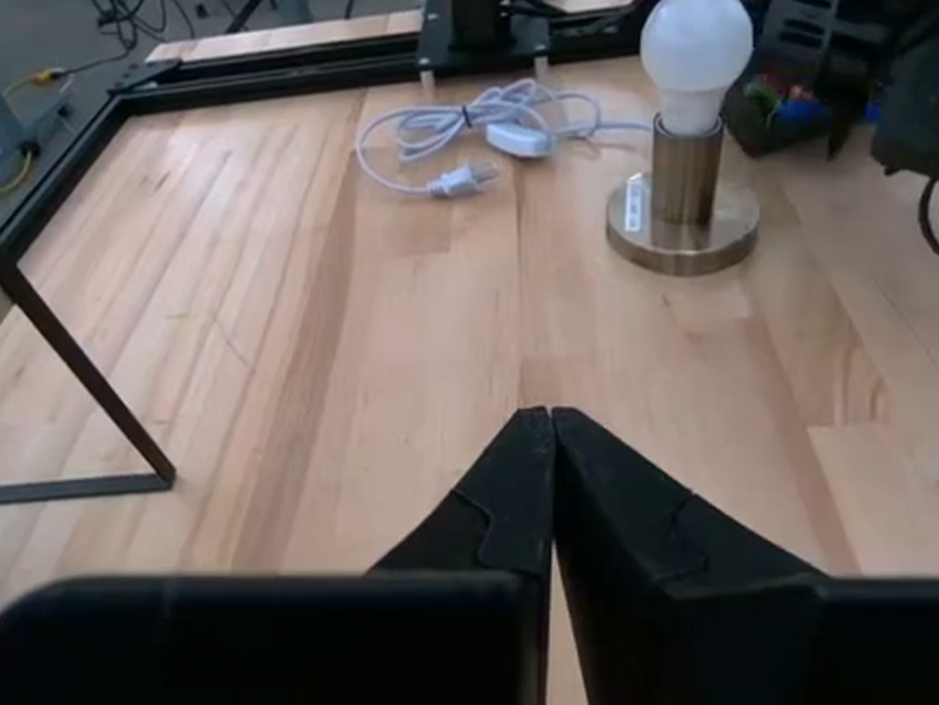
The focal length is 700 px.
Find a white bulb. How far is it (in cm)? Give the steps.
Position in the image: (695, 35)
Edge pixels: (643, 61), (747, 61)
Size in the image = 747 - 643 = 104 px
Real size ≈ 5.4 cm
Depth = focal length × real size / size in the image = 700 × 5.4 / 104 = 36.3 cm
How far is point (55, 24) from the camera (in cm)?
335.7
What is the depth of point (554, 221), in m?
0.490
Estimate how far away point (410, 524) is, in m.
0.334
